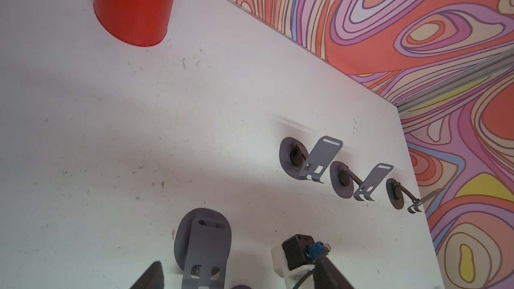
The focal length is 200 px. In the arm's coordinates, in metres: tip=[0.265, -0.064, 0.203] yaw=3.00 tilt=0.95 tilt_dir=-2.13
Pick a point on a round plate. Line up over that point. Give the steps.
Round plate: pixel (292, 170)
Where the gripper would land: (155, 254)
Offset right in the image: about 0.242 m
Offset up in the image: about 0.140 m
Image right, in the arm's axes = (cos(yaw), sin(yaw)) = (cos(3.00), sin(3.00)) = (-0.990, 0.141)
Image up, in the arm's axes = (-sin(yaw), cos(yaw)) = (-0.141, -0.990)
Move = offset right * image right + offset up * image up = 0.242 * (-0.990, 0.141) + 0.140 * (-0.141, -0.990) = (-0.259, -0.104) m
Target = tip + move = (0.265, -0.064) + (-0.259, -0.104) = (0.006, -0.168) m
Distance to move = sqrt((-0.259)^2 + (-0.104)^2) = 0.279 m
Lined up before moving (within 0.02 m)? 0.279 >= 0.02, so no
